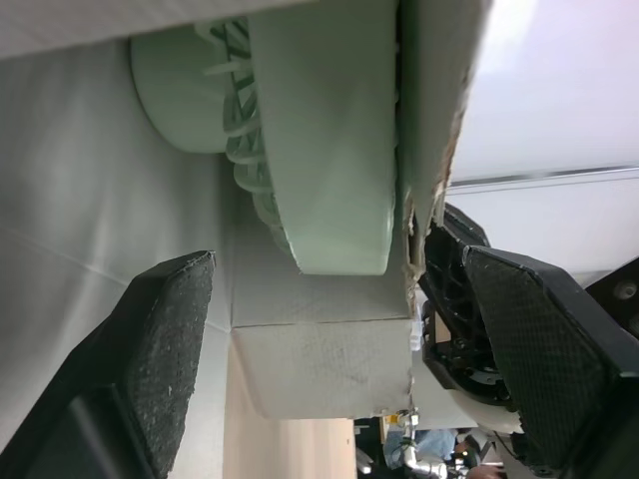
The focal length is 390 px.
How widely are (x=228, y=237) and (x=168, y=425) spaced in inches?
4.56

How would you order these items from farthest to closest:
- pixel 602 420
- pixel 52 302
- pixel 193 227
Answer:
pixel 193 227 → pixel 52 302 → pixel 602 420

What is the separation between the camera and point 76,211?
0.308 feet

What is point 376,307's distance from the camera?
162mm

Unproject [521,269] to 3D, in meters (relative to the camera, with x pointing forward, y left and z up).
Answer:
(0.077, -0.039, -0.007)

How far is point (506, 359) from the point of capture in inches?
3.19

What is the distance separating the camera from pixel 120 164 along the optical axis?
11.0 cm

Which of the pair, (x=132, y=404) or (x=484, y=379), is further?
(x=484, y=379)

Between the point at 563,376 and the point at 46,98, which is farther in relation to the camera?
the point at 46,98

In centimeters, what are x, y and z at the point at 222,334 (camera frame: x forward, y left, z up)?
(16.6, 4.1, -4.1)

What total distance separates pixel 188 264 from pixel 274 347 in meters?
0.101

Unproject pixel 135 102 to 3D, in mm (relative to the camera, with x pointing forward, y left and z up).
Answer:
(118, 55, 40)

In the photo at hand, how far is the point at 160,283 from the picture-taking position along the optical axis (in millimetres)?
76

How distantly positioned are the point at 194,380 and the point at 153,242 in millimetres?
51

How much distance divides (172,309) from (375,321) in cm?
10.3

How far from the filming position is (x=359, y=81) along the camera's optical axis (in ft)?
0.212

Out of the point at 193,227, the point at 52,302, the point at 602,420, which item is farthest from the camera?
the point at 193,227

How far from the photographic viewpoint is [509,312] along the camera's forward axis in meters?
0.080

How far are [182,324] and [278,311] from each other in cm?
9.3

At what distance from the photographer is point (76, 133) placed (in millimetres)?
96

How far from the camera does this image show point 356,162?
0.239 feet

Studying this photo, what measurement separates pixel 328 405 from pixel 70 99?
0.168m

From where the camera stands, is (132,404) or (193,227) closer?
(132,404)
